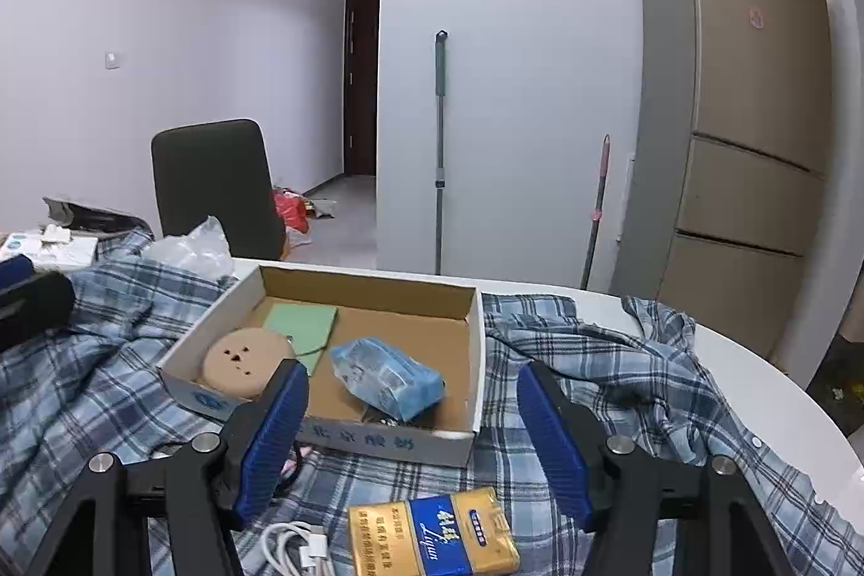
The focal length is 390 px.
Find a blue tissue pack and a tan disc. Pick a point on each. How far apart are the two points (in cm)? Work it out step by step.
Blue tissue pack: pixel (380, 374), depth ≈ 25.2 cm
Tan disc: pixel (240, 363), depth ≈ 29.7 cm
Offset across the image ≈ 12.3 cm
Depth offset = 29.7 - 25.2 = 4.5 cm
Straight-line distance = √(offset across the image² + depth offset²) = √(12.3² + 4.5²) = 13.1 cm
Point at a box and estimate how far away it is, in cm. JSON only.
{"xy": [433, 321], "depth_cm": 39.1}
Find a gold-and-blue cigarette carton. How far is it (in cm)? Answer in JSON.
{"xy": [436, 539], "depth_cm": 17.0}
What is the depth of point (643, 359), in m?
0.269
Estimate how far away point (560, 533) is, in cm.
17.5
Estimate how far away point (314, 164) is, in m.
3.554
